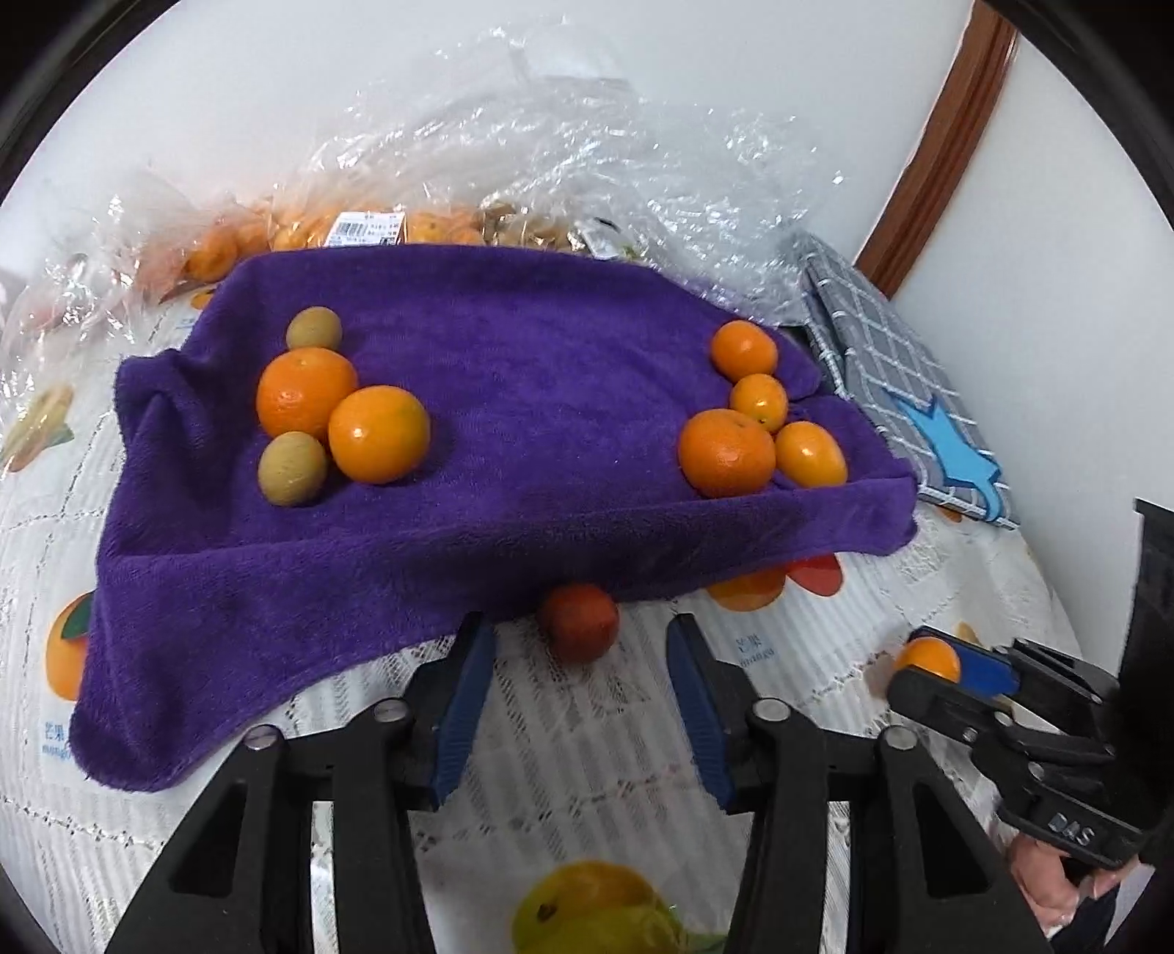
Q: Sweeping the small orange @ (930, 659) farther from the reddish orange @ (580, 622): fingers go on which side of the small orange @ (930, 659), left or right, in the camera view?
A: Left.
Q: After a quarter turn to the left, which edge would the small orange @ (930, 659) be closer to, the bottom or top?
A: Top.
